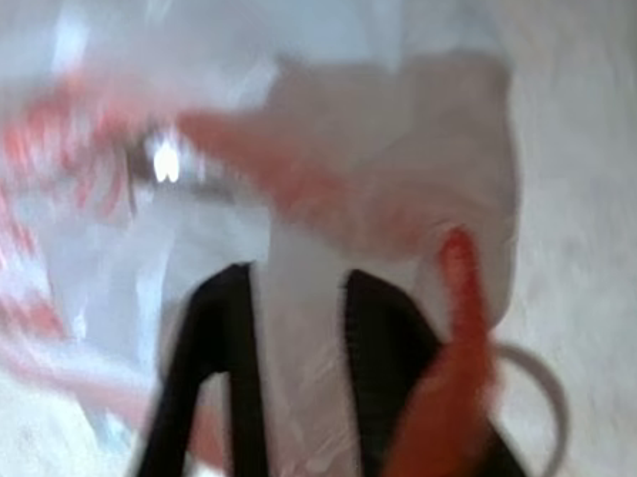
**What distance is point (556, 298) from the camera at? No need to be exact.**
55 cm or so.

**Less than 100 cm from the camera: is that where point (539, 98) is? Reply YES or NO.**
YES

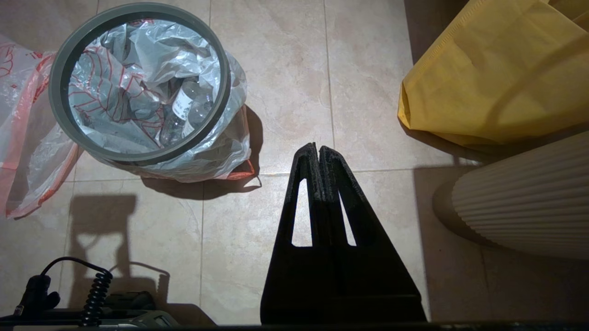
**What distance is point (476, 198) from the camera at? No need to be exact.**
51 cm or so.

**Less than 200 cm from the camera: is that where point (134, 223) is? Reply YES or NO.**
YES

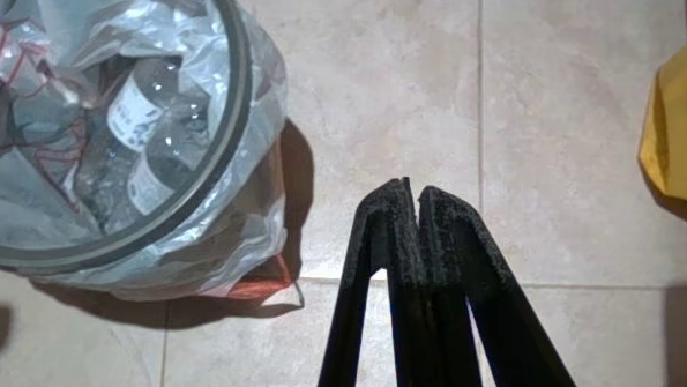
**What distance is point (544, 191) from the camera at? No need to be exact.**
74 cm or so.

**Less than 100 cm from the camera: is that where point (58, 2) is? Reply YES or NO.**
YES

